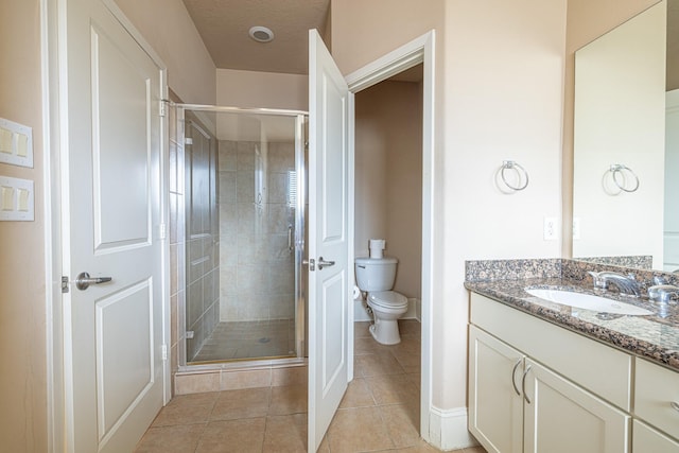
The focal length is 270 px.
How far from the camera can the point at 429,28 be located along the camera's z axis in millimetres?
1405

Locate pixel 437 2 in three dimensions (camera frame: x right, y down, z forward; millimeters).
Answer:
(488, -1113, 1359)

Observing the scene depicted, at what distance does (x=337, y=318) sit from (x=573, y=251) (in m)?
1.33

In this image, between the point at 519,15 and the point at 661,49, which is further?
the point at 519,15

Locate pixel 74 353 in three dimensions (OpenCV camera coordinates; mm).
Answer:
(-959, 461, 990)

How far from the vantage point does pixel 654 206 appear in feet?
3.82

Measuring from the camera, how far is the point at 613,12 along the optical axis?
49.9 inches

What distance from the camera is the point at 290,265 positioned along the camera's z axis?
98.8 inches

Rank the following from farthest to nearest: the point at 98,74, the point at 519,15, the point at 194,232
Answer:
the point at 194,232 → the point at 519,15 → the point at 98,74

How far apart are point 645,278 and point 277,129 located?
2.41 meters

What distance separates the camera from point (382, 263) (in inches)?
113

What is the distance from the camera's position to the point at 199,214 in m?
2.28

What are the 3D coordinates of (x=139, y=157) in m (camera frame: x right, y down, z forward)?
(-1.04, -0.36, 1.43)

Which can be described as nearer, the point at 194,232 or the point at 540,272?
the point at 540,272

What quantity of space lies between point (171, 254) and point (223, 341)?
959 mm

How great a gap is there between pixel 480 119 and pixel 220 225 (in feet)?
7.64

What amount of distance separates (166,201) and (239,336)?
1.33 m

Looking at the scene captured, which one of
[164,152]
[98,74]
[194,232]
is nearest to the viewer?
[98,74]

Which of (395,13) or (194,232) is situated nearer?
(395,13)

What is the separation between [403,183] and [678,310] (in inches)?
91.1

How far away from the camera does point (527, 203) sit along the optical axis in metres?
1.43

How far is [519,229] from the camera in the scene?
56.2 inches

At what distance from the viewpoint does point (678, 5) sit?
107 centimetres
